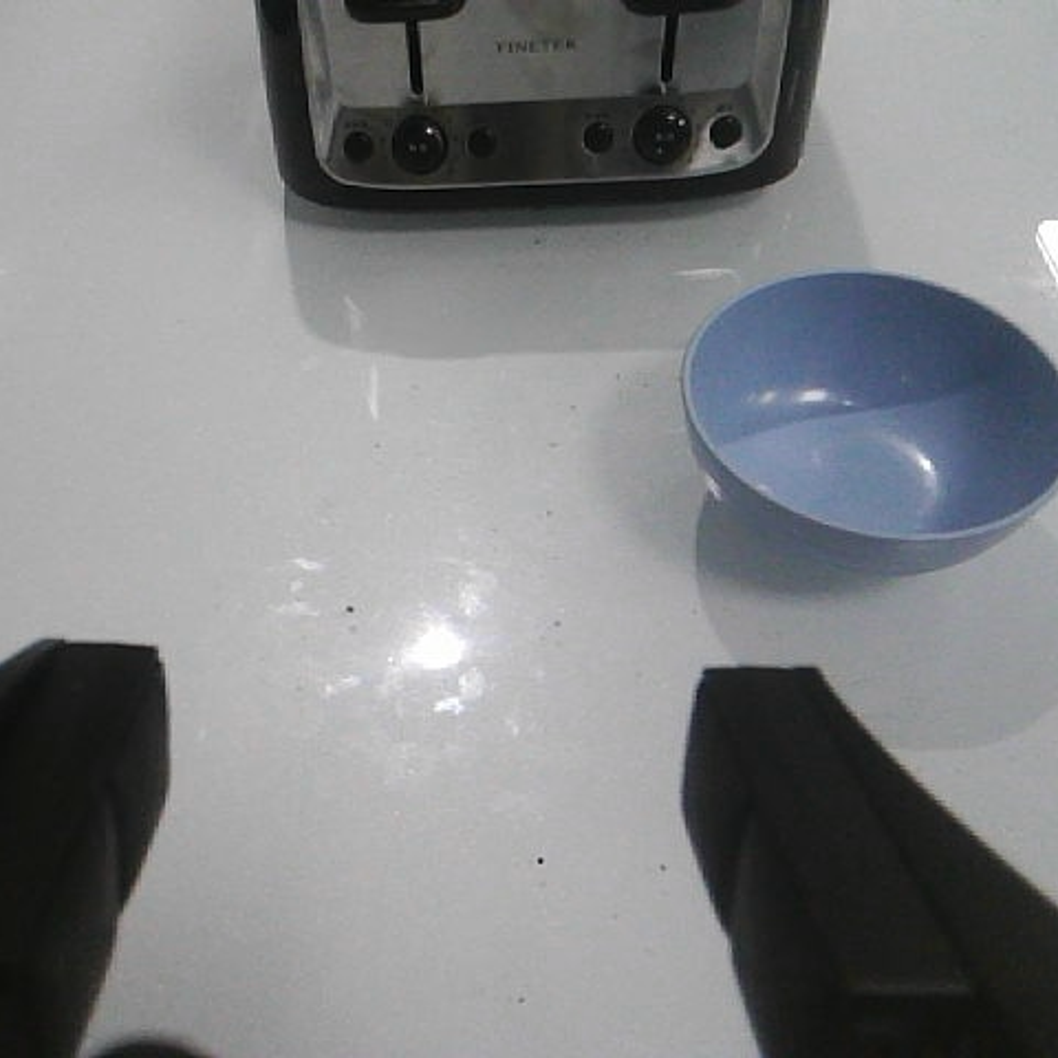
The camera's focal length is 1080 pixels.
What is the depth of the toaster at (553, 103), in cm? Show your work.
True size ≈ 25.4 cm
Edges: (270, 103), (810, 103)
Size in the image = 810 - 270 = 540 px
Depth = focal length × true size / size in the image = 1080 × 25.4 / 540 = 50.8 cm
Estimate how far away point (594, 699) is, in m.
0.380
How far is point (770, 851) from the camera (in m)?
0.086
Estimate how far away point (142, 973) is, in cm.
33.0
